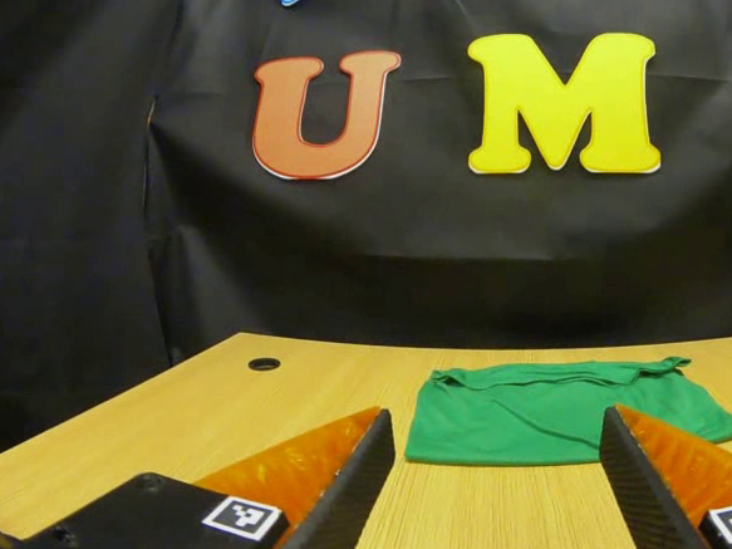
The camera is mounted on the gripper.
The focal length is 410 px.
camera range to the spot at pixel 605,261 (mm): 652
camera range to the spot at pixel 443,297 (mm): 775
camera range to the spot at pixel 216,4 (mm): 812
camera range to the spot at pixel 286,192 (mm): 831
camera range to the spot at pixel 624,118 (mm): 585
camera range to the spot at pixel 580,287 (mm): 679
